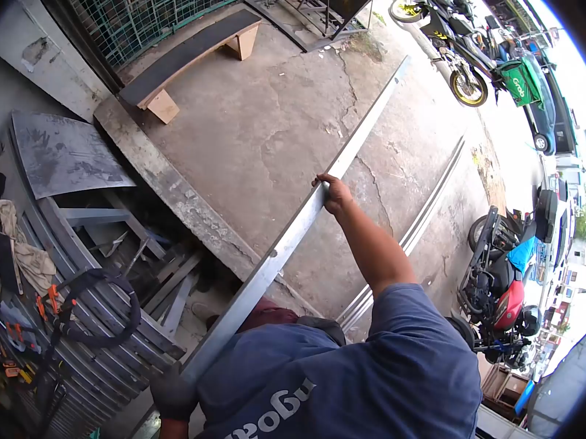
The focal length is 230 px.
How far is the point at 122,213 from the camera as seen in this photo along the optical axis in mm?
1008

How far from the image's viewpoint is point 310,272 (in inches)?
50.65

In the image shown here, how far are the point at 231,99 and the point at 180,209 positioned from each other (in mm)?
672

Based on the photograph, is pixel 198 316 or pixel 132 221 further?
pixel 198 316

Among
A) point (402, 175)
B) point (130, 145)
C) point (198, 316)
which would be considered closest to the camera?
point (130, 145)

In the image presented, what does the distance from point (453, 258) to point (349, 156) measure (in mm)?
1952

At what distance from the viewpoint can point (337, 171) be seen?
677 millimetres

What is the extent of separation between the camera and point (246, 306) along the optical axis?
49.0cm

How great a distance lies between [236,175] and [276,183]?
221 mm

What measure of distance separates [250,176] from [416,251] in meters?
1.406

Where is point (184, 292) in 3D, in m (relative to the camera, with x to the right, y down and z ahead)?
(-0.507, 0.345, 0.935)

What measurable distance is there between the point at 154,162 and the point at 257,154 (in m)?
0.543

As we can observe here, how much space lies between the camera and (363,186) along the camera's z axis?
1419 millimetres

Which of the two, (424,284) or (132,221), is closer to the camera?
(132,221)

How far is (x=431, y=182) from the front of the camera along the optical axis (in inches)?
67.70

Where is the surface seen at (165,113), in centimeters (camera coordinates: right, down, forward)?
(-61.1, -52.5, 88.4)

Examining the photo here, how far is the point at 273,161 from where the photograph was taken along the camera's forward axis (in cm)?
120.5

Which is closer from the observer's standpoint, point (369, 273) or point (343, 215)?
point (369, 273)

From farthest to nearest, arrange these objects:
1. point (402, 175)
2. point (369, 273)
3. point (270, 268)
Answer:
point (402, 175), point (270, 268), point (369, 273)

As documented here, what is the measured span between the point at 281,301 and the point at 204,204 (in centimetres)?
62.0

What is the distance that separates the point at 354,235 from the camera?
1.739ft

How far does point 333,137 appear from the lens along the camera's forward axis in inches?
52.76

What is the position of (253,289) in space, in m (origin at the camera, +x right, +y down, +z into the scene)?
(-0.091, 0.166, 0.506)
